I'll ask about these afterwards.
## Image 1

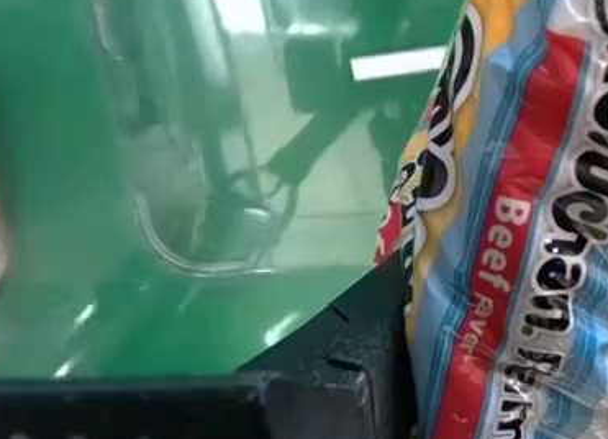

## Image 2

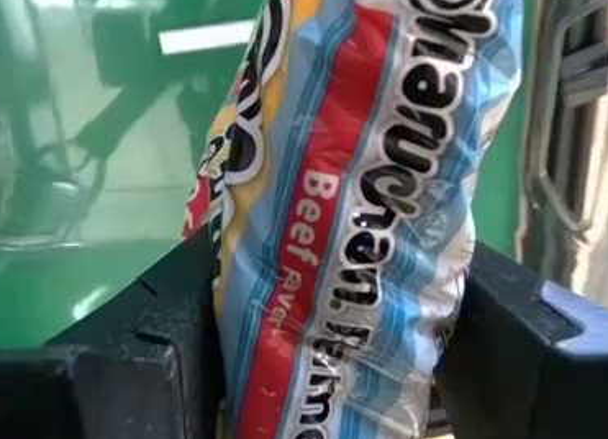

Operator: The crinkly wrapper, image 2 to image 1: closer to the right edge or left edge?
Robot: right edge
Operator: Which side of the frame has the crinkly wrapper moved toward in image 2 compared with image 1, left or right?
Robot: left
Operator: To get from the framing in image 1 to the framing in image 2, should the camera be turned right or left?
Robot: right
